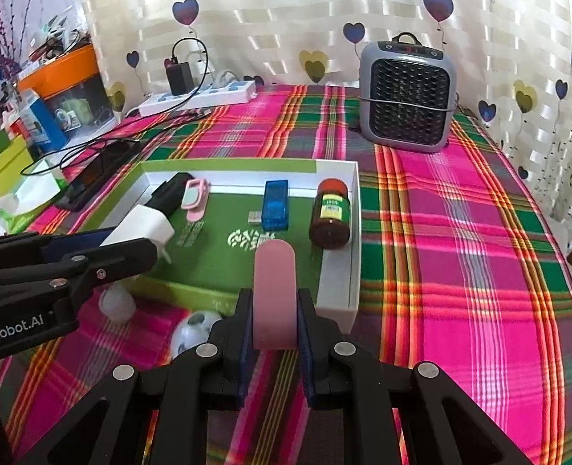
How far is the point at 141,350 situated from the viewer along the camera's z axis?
0.162m

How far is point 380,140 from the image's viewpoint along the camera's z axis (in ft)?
0.999

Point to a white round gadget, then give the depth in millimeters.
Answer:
[193,330], 149 millimeters

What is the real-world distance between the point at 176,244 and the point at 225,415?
0.149 meters

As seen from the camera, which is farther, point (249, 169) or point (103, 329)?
point (249, 169)

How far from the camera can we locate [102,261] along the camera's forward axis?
105 millimetres

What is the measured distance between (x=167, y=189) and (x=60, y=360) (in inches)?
7.52

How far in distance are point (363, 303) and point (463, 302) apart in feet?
0.260

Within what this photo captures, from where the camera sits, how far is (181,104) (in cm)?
47.5

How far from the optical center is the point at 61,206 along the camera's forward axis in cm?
28.7

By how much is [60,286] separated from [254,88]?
527mm

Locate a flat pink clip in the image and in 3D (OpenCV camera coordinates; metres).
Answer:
(274,292), at (-0.005, 0.024, 0.109)

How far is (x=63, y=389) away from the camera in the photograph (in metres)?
0.132

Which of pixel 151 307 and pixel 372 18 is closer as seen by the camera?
pixel 151 307

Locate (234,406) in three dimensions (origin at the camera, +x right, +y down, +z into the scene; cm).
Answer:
(-1.4, 4.8, 6.4)

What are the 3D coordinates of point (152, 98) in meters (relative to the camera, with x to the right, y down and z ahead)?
(-0.294, -0.299, 0.505)

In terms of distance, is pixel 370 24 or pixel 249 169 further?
pixel 370 24

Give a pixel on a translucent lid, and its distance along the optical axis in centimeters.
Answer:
(118, 303), 17.0 centimeters

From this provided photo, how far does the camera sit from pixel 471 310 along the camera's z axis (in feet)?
0.532

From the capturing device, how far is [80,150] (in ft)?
1.388
